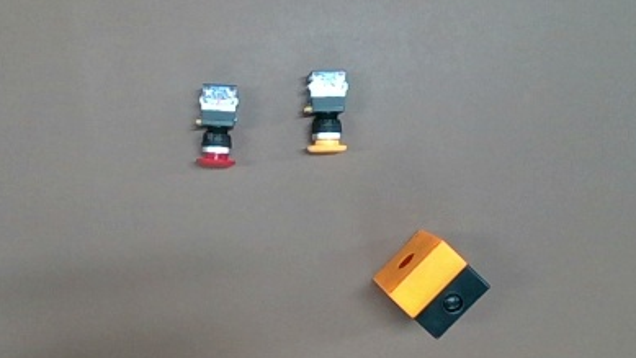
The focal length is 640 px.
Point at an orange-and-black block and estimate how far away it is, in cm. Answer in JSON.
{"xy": [427, 277], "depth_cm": 58.5}
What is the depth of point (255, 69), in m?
0.630
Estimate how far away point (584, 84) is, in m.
0.631
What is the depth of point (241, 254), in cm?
66.0
